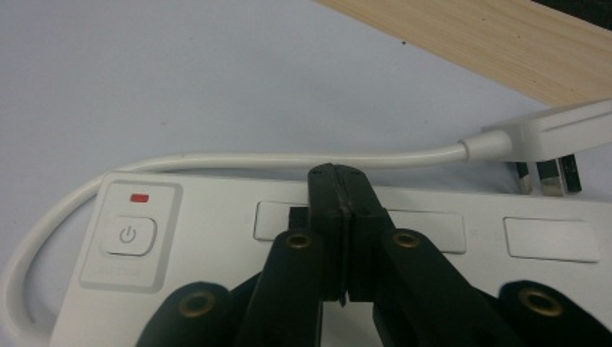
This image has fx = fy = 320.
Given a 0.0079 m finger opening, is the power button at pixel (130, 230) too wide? Yes.
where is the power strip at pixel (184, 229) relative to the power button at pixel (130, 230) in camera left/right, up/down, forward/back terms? Right: 0.018 m, up: 0.000 m, forward: 0.002 m.
